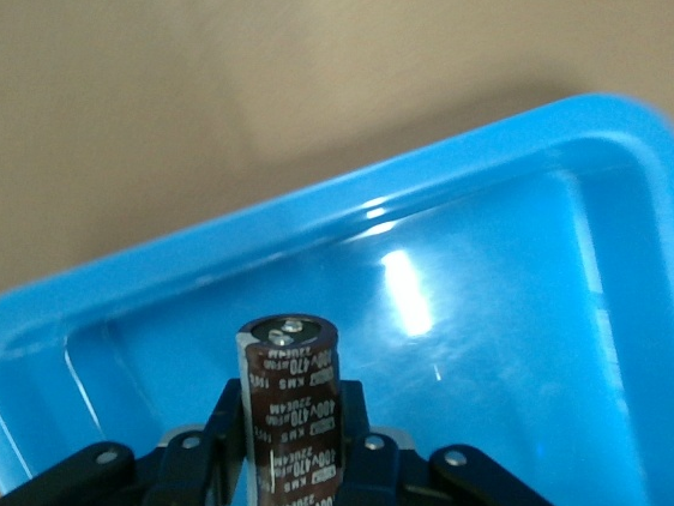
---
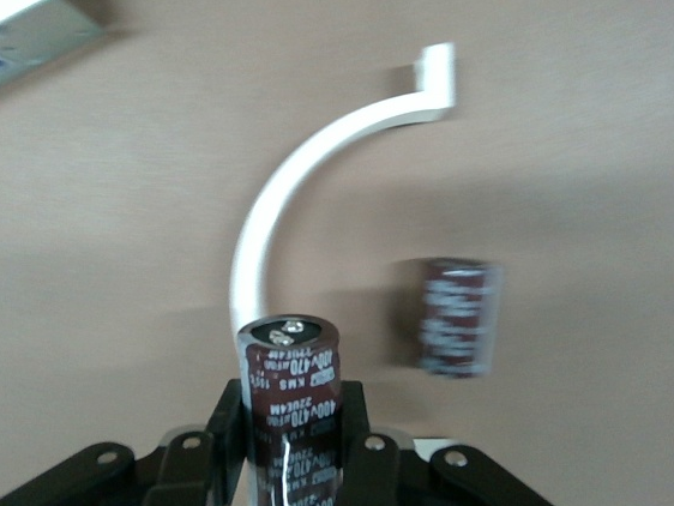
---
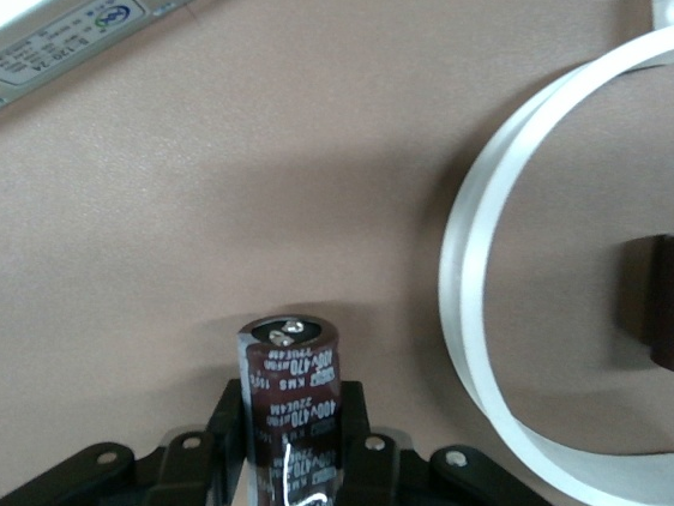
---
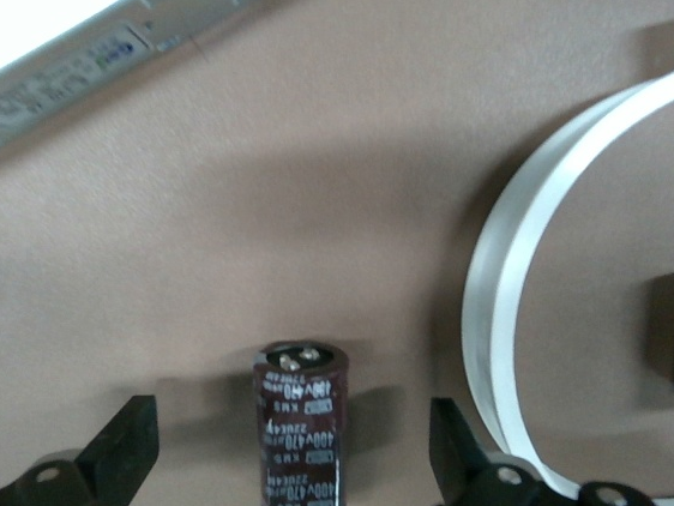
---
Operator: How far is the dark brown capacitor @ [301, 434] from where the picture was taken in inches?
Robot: 5.1 inches
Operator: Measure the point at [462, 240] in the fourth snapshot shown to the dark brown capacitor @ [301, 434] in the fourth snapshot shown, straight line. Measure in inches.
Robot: 3.2 inches
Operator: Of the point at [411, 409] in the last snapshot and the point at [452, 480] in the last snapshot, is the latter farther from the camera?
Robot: no
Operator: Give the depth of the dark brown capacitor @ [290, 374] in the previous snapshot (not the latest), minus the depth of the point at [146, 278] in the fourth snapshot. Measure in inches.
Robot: -0.9 inches
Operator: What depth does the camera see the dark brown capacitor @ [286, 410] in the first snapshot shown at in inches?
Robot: 4.9 inches
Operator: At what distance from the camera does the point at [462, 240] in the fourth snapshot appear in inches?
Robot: 6.2 inches
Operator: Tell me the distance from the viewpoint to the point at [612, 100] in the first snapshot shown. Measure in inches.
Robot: 6.0 inches
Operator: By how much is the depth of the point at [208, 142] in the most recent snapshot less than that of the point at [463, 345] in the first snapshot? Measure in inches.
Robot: 2.0 inches
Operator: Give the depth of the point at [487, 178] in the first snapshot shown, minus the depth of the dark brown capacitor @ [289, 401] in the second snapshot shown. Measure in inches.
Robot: 1.7 inches
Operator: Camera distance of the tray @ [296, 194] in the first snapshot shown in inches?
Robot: 5.8 inches
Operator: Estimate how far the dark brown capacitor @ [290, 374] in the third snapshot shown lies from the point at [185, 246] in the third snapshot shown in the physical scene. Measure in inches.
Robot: 2.6 inches
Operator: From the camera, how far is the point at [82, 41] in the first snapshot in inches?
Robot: 6.4 inches
